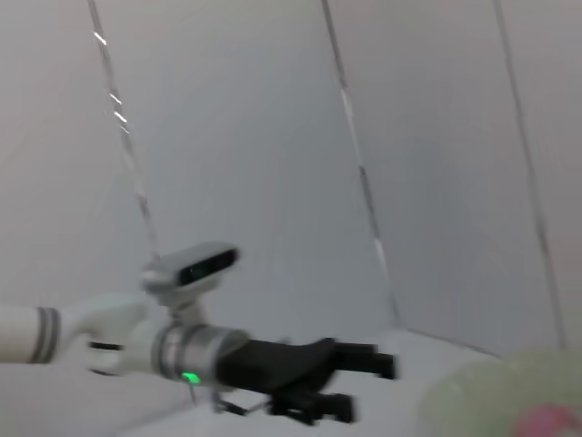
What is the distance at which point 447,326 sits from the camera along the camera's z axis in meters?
0.922

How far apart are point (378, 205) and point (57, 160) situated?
0.550m

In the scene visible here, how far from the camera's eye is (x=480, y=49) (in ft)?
2.273

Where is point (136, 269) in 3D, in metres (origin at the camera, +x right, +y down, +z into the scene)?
(-0.267, 0.082, 0.920)

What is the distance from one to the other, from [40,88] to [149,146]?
0.183 metres

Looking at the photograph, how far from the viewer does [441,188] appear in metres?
0.835

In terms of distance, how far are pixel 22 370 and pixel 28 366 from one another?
0.010 m

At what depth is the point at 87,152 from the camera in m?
0.891

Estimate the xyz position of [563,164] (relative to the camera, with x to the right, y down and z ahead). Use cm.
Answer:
(29.9, -6.2, 62.6)

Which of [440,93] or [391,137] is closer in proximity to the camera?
[440,93]

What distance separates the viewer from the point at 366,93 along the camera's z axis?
0.950 metres

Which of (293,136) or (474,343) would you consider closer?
(474,343)

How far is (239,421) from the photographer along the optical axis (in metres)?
0.802

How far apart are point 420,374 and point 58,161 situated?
2.112 feet

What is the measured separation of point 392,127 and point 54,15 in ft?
1.857

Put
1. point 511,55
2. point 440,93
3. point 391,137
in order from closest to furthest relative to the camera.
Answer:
point 511,55
point 440,93
point 391,137

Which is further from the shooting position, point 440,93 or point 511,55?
point 440,93

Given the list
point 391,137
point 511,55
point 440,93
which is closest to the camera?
point 511,55

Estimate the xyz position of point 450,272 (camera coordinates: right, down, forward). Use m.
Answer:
(0.242, 0.084, 0.873)

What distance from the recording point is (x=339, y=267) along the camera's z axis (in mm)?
1044

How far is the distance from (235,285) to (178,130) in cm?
28.6

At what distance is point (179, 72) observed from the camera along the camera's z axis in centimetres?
93.7

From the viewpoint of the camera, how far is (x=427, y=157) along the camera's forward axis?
84.5 centimetres
